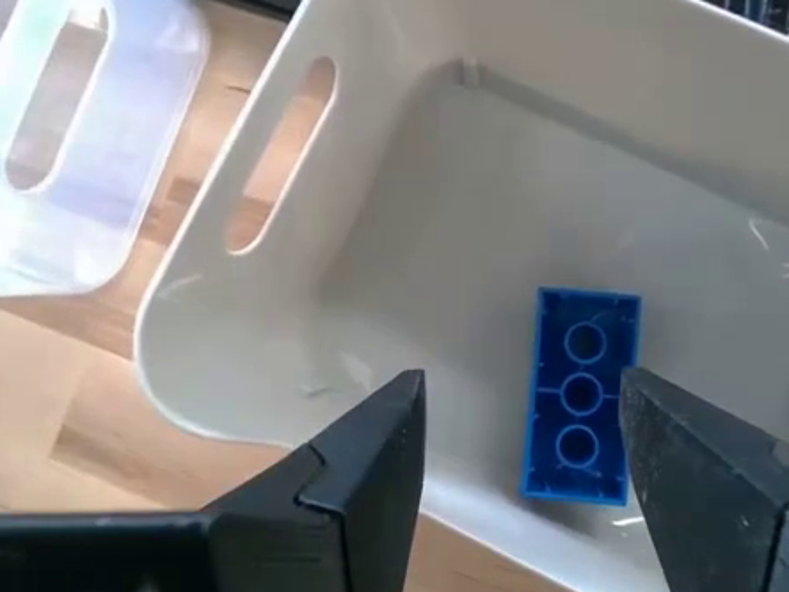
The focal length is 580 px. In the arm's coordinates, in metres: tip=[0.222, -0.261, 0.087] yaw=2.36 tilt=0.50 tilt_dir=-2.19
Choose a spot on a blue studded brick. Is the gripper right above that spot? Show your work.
Blue studded brick: at (581, 397)
Spot straight below the gripper: (530, 384)
Gap right in the image: about 0.016 m
Gap up in the image: about -0.004 m
Image right, in the arm's axes = (cos(yaw), sin(yaw)) = (cos(2.36), sin(2.36)) = (-0.710, 0.704)
Image up, in the arm's axes = (-sin(yaw), cos(yaw)) = (-0.704, -0.710)
Move = gap right * image right + gap up * image up = 0.016 * (-0.710, 0.704) + (-0.004) * (-0.704, -0.710) = (-0.009, 0.014) m
Target = tip + move = (0.222, -0.261) + (-0.009, 0.014) = (0.213, -0.247) m
Distance to move = sqrt((-0.009)^2 + 0.014^2) = 0.017 m
Lined up (within 0.02 m)? 0.017 < 0.02, so yes
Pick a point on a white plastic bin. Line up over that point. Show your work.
White plastic bin: at (427, 185)
Spot straight below the gripper: (530, 384)
Gap right in the image: about -0.037 m
Gap up in the image: about 0.072 m
Image right, in the arm's axes = (cos(yaw), sin(yaw)) = (cos(2.36), sin(2.36)) = (-0.710, 0.704)
Image up, in the arm's axes = (-sin(yaw), cos(yaw)) = (-0.704, -0.710)
Move = gap right * image right + gap up * image up = -0.037 * (-0.710, 0.704) + 0.072 * (-0.704, -0.710) = (-0.024, -0.077) m
Target = tip + move = (0.222, -0.261) + (-0.024, -0.077) = (0.198, -0.338) m
Distance to move = sqrt((-0.024)^2 + (-0.077)^2) = 0.081 m
Already lined up (within 0.02 m)? 0.081 >= 0.02, so no
